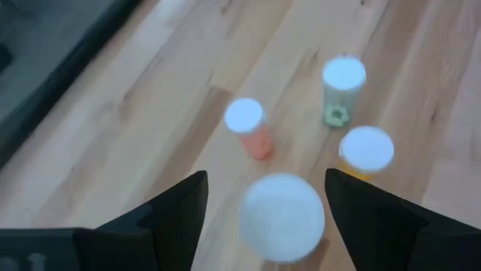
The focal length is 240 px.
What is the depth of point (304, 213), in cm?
12.5
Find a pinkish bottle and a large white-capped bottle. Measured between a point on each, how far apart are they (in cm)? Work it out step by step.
Pinkish bottle: pixel (246, 123), depth ≈ 16.0 cm
Large white-capped bottle: pixel (282, 218), depth ≈ 12.7 cm
Offset in the image plane ≈ 5.4 cm
Depth offset = 16.0 - 12.7 = 3.3 cm
Distance = sqrt(offset in the image plane^2 + depth offset^2) = sqrt(5.4^2 + 3.3^2) = 6.3 cm
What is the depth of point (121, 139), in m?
0.264
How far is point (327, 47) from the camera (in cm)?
24.3
